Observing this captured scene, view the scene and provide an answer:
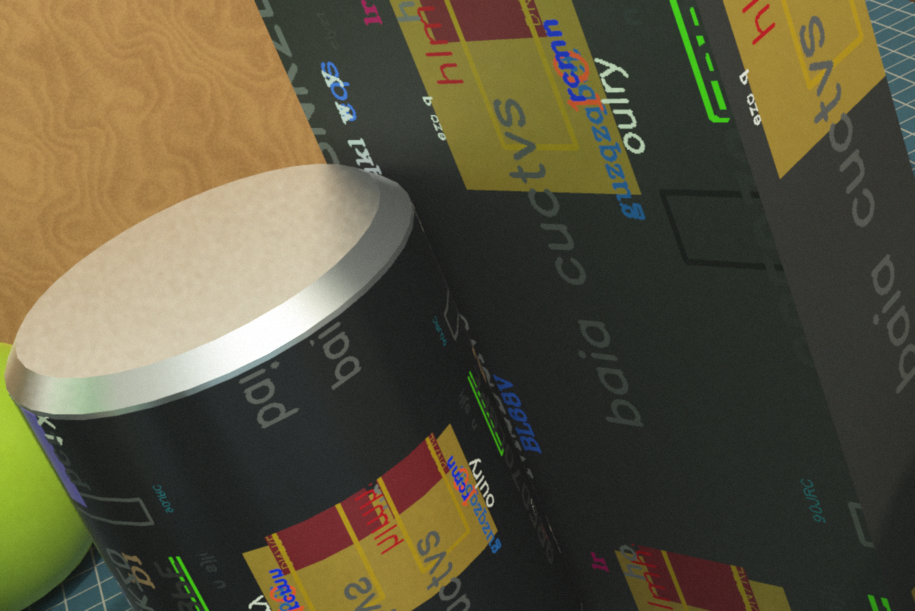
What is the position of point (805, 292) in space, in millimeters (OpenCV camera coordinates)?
(52, -2, 262)

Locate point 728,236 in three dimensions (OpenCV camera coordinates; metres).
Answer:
(0.041, -0.010, 0.262)

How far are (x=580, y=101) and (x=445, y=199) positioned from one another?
0.143ft

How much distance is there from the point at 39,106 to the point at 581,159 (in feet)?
2.121

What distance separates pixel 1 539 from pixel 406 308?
17.2cm

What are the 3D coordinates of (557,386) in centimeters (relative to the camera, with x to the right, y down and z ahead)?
(1.8, 1.5, 31.2)

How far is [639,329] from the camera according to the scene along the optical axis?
288 millimetres

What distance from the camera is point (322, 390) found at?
0.266 meters

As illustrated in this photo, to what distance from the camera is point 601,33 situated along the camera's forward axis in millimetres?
255

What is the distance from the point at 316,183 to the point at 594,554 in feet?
0.301

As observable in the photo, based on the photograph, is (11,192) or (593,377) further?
(11,192)

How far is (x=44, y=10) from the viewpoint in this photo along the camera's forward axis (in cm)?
85.8

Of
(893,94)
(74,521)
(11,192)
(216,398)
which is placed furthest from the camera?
(11,192)

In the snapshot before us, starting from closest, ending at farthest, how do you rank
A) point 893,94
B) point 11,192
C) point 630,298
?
point 630,298, point 893,94, point 11,192

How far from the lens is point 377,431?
0.273 meters

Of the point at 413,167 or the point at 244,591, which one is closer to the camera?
the point at 244,591

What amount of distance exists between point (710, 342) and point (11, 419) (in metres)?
0.198

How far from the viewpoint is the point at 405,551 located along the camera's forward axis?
0.280 meters

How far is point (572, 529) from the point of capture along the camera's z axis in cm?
33.5

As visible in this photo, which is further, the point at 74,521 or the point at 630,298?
the point at 74,521

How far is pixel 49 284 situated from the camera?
2.969 feet

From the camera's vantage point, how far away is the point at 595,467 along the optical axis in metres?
0.318

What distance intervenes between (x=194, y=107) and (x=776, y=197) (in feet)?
2.205
